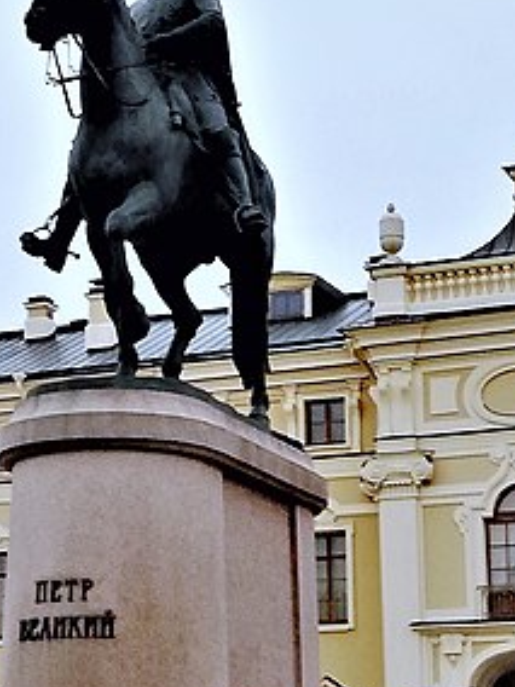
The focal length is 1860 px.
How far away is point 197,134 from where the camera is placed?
33.5 feet

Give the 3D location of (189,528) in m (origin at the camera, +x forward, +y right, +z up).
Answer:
(9.06, -0.33, -0.90)

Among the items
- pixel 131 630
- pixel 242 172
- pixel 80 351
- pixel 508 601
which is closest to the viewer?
pixel 131 630

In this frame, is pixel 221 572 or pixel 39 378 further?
pixel 39 378

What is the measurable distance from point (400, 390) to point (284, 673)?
1049 inches

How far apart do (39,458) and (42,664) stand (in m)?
1.04

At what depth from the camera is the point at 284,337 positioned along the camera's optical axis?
39.9 m

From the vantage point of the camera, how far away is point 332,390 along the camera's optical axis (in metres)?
38.0

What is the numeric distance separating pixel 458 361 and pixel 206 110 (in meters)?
26.0

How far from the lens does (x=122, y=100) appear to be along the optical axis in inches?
394

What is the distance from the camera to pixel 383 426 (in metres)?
36.3

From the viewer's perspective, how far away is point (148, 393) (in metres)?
9.19

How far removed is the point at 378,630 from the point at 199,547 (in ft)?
91.1

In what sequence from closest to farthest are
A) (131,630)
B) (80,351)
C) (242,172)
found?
(131,630), (242,172), (80,351)

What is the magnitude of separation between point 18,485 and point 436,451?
88.8 ft

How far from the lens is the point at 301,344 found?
38.3m

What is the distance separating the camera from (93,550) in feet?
28.9

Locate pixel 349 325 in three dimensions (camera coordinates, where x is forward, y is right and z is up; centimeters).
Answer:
(3911, 192, 38)

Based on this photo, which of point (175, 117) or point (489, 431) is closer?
point (175, 117)

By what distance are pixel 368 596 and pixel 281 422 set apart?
4.03 m

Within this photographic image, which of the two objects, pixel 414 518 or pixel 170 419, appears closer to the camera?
pixel 170 419

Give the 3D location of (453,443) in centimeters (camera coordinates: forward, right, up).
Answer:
(3574, 373, -191)

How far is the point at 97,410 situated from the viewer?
9.05 meters
